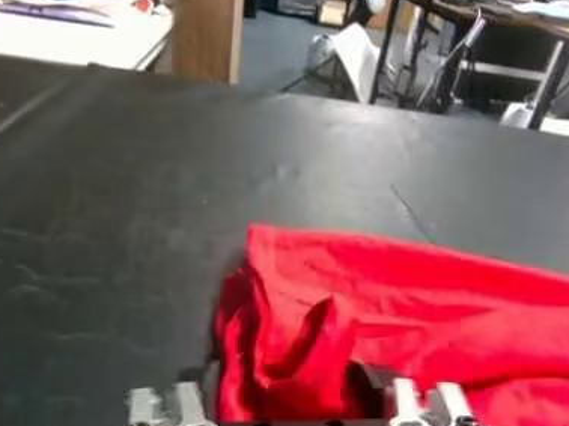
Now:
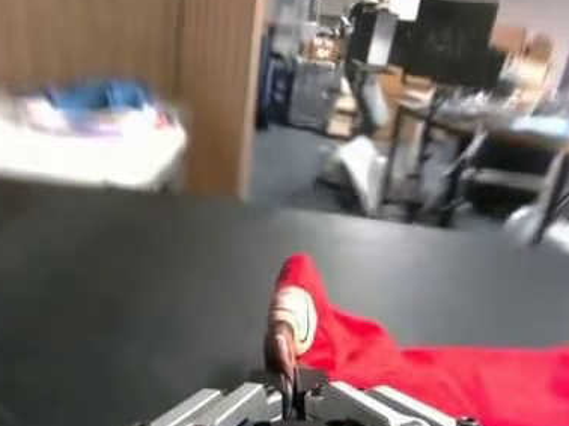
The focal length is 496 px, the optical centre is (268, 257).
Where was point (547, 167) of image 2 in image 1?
[547, 56]
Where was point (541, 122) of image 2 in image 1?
[543, 7]
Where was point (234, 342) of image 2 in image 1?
[230, 215]
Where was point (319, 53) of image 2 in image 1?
out of view
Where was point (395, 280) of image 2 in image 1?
[385, 162]
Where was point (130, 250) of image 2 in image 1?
[124, 132]
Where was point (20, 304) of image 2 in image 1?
[22, 182]
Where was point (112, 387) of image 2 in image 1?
[119, 253]
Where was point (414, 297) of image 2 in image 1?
[403, 177]
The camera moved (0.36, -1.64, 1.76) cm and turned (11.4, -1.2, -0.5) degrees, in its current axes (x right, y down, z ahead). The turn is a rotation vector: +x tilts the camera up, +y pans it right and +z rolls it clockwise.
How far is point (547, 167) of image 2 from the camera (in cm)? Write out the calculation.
In image 1: (547, 56)
Lens distortion: small
Corrected for the turn = (547, 56) rotated by (-11.4, 1.2, 0.5) degrees = (546, 164)
Disparity in y = 164 - 167 = -3 px, too small to triangulate
Depth ≈ 350.3 cm
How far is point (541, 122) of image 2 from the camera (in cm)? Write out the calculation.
In image 1: (543, 7)
Lens distortion: small
Corrected for the turn = (543, 7) rotated by (-11.4, 1.2, 0.5) degrees = (537, 121)
Disparity in x = 537 - 541 = -4 px, too small to triangulate
Depth ≈ 193.7 cm
